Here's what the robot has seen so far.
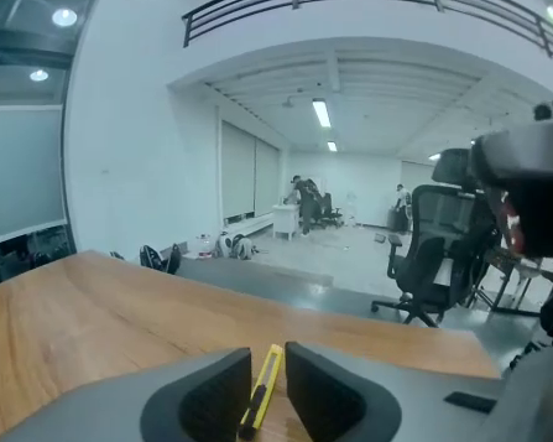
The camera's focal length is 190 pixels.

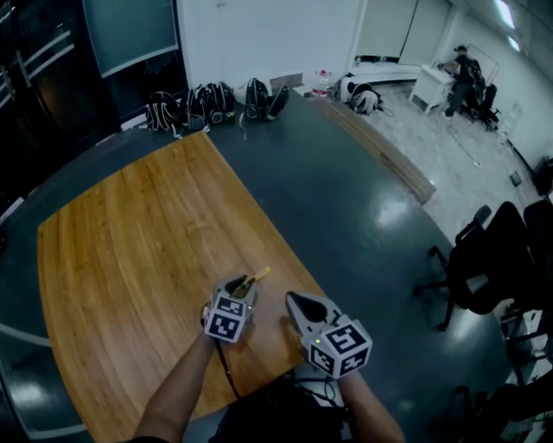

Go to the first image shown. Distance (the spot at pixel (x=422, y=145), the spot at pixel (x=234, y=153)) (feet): 15.3
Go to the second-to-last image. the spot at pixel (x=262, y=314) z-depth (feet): 0.8
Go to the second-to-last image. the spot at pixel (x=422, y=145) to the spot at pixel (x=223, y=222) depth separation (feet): 2.7
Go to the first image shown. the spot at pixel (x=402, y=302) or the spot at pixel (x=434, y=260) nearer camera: spot at pixel (x=434, y=260)
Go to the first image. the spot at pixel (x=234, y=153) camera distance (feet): 12.1
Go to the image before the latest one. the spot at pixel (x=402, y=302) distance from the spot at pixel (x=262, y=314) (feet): 5.1
